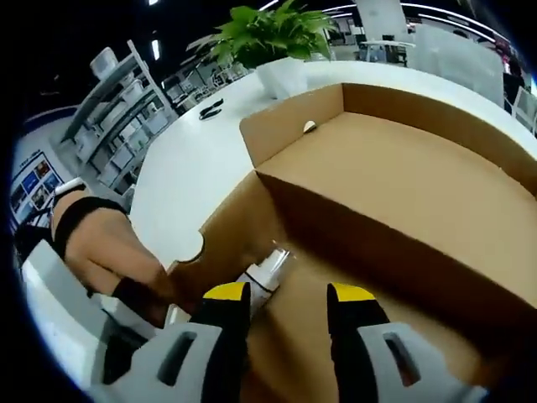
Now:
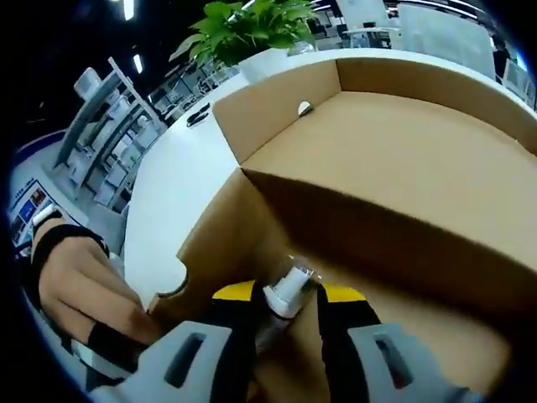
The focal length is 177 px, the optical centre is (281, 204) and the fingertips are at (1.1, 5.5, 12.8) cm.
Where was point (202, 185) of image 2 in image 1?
[210, 180]
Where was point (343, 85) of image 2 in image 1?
[346, 106]
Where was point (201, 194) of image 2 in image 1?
[210, 187]
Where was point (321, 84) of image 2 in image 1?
[327, 106]
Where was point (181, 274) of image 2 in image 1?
[198, 246]
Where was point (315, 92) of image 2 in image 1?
[321, 113]
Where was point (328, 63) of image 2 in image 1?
[335, 87]
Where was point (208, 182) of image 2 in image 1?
[217, 177]
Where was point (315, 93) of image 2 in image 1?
[321, 114]
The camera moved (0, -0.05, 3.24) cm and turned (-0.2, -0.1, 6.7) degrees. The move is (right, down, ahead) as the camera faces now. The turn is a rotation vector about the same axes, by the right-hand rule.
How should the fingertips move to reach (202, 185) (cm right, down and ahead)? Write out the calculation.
In image 1: (210, 180)
Lens distortion: small
Without the rotation = (210, 180) rotated by (0.2, 0.1, -6.7) degrees = (208, 188)
Parallax in x = 208 - 202 = 6 px, too small to triangulate
Depth by eye ≈ 29.4 cm
Right of the camera ≈ -14.1 cm
Down from the camera ≈ -3.5 cm
Offset = (right, down, depth) - fingertips = (-14.1, -3.5, 29.4) - (1.1, 5.5, 12.8) = (-15.2, -9.0, 16.6) cm
Between the fingers? no
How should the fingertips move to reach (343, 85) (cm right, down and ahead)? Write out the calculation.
In image 1: (346, 106)
Lens distortion: too large to triangulate
Depth by eye ≈ 15.1 cm
Right of the camera ≈ 6.8 cm
Down from the camera ≈ -13.0 cm
Offset = (right, down, depth) - fingertips = (6.8, -13.0, 15.1) - (1.1, 5.5, 12.8) = (5.7, -18.5, 2.3) cm
Between the fingers? no
